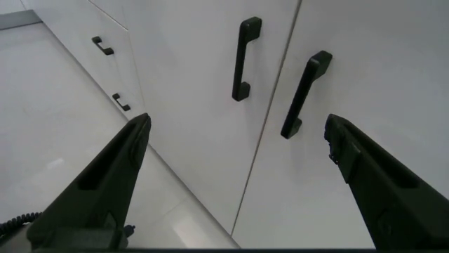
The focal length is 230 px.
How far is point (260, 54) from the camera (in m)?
0.247
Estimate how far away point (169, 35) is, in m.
0.381
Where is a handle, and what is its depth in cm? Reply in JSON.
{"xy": [318, 62], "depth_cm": 18.6}
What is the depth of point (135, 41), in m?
0.510
